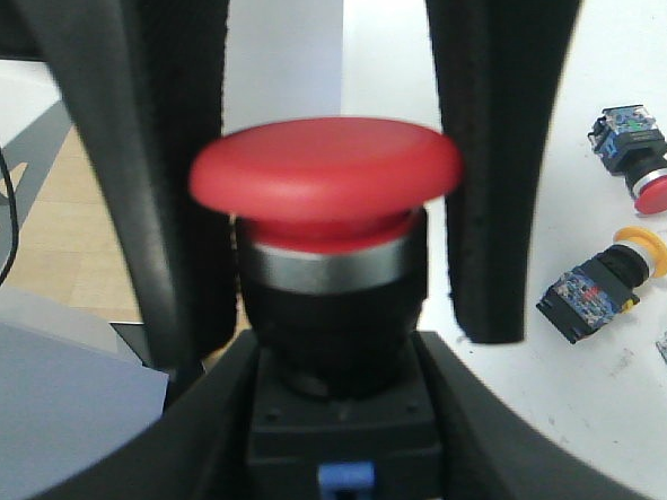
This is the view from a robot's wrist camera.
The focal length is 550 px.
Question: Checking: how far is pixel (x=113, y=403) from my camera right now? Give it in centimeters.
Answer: 75.6

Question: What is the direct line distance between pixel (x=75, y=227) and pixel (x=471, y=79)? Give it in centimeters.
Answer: 132.2

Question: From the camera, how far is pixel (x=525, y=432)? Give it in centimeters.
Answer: 7.6

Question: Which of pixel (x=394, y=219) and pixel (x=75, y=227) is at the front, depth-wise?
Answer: pixel (x=394, y=219)

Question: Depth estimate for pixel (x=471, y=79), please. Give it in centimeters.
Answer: 7.2

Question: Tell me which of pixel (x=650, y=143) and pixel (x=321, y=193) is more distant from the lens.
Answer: pixel (x=650, y=143)

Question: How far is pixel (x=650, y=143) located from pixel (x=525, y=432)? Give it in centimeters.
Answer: 39.1

